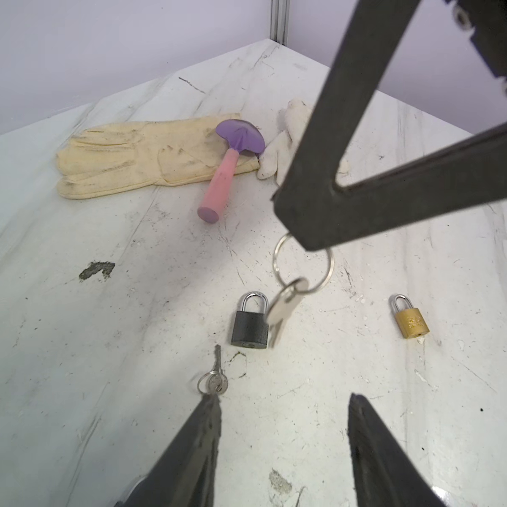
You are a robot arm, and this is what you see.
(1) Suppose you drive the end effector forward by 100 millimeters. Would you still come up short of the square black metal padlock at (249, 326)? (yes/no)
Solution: yes
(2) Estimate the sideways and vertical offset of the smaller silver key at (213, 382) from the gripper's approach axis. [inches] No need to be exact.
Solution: 2 inches left, 4 inches down
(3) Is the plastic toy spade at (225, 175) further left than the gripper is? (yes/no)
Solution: yes
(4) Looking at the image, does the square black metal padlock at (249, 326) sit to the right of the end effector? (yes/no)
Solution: no
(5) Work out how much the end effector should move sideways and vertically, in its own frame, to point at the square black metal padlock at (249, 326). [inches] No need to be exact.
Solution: 1 inch left; 3 inches down
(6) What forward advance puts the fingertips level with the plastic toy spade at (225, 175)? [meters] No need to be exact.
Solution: 0.29 meters
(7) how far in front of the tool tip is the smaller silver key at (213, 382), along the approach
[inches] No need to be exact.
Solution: 4 inches
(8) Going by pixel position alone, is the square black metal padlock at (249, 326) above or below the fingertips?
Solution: above
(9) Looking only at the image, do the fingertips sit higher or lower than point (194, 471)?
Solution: higher
